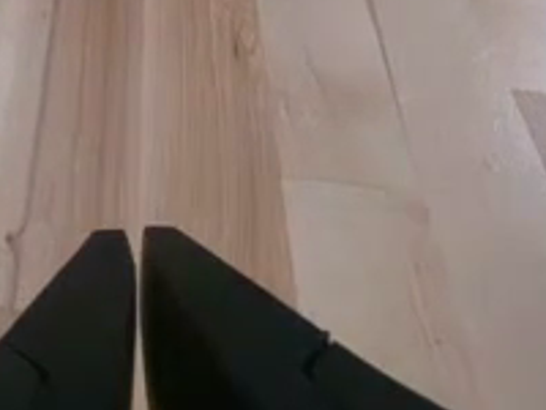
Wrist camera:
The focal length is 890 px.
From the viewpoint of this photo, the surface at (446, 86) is 33.4 cm away.
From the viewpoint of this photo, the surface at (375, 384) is 7.2 cm away.
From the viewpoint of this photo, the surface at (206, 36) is 32.6 cm away.
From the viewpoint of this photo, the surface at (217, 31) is 32.8 cm away.
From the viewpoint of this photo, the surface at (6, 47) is 29.7 cm away.
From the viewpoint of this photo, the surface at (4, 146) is 26.5 cm away.
